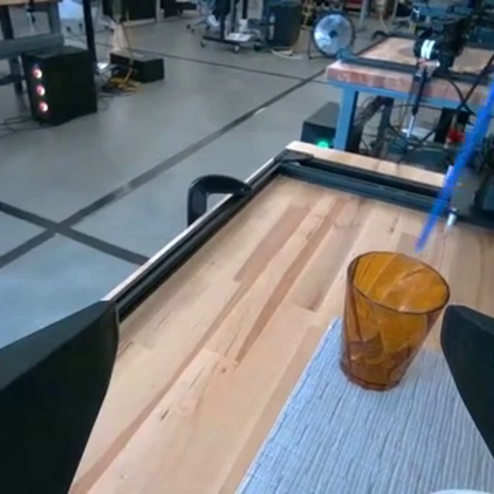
Test item: indicate whether the orange faceted cup seen at (x=391, y=319) is located left or right of the gripper.
right
For this image, determine the depth of the orange faceted cup seen at (x=391, y=319). I need it in inches.
14.9 in
